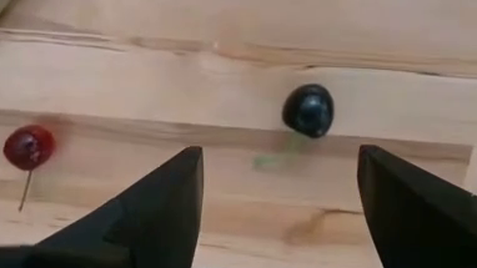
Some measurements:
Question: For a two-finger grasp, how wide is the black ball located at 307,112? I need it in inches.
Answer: 0.9 in

